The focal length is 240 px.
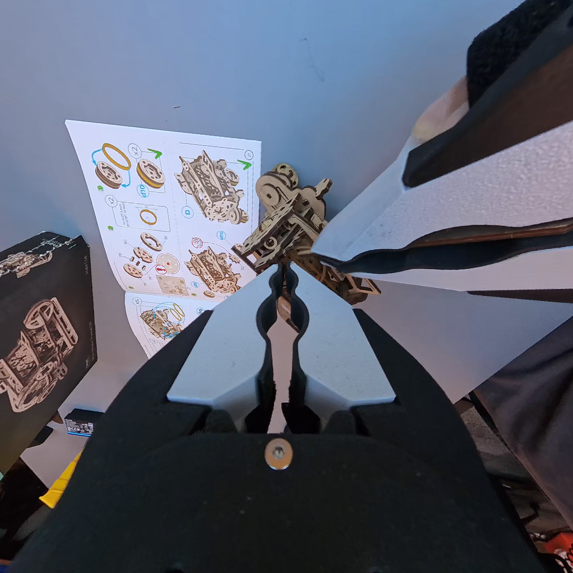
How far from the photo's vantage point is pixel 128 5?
138mm

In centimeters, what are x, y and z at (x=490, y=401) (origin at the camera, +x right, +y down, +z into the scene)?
(28.3, 16.0, 33.4)

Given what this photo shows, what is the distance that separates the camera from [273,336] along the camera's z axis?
0.282m

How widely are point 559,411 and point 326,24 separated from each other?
41.9 cm

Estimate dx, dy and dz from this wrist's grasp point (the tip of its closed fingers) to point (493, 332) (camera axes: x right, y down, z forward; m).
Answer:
(0.221, 0.063, 0.103)

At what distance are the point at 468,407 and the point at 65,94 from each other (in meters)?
0.764

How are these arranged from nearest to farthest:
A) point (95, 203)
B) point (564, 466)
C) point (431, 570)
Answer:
point (431, 570) → point (95, 203) → point (564, 466)

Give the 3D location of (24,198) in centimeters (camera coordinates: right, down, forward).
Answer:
(-22.5, -7.6, 20.7)

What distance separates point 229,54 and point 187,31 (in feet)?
0.085

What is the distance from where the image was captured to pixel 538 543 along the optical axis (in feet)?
7.715

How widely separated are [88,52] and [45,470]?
0.918m

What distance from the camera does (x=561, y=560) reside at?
210.0 cm

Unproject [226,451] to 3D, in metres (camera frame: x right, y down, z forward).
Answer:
(-0.013, 0.035, 0.051)

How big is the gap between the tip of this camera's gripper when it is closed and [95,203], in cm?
17.8

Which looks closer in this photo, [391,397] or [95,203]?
[391,397]

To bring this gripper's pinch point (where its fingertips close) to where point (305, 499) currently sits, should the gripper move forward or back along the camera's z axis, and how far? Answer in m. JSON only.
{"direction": "back", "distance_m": 0.109}

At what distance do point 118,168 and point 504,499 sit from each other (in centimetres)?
331.3

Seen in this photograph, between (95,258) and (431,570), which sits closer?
(431,570)

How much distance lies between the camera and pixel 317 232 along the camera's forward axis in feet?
0.459

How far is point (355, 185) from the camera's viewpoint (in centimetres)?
18.4

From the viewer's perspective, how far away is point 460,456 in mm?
53

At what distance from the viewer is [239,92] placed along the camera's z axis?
0.514 feet

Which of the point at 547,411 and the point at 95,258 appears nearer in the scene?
the point at 95,258

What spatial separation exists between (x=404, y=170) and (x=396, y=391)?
62 mm

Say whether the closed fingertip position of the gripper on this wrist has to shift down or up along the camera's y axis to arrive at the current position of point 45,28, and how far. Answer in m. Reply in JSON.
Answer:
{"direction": "up", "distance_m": 0.142}

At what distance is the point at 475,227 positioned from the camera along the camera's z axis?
0.246 feet

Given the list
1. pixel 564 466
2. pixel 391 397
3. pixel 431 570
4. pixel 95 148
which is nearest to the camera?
pixel 431 570
